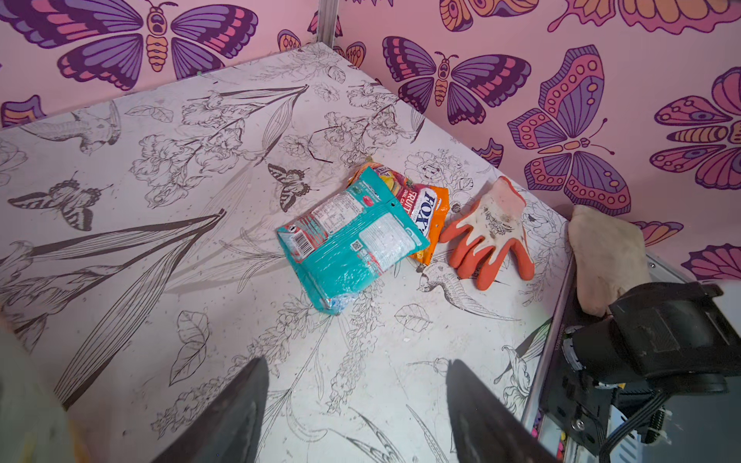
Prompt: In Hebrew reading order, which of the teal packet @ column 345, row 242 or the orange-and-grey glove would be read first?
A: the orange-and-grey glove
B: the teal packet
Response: A: the orange-and-grey glove

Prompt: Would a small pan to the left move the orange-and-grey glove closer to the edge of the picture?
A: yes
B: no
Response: A: yes

